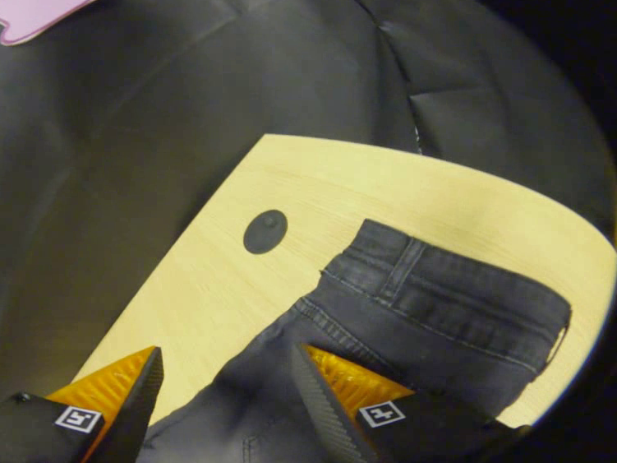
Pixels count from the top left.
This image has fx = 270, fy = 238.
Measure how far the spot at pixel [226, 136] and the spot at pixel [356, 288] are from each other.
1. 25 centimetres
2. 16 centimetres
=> 1
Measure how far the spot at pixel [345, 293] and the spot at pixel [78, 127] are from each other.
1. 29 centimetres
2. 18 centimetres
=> 1
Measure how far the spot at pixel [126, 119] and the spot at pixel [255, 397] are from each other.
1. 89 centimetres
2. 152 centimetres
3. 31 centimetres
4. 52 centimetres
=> 3
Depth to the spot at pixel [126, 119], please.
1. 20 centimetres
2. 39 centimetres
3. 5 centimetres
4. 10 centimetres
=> 1
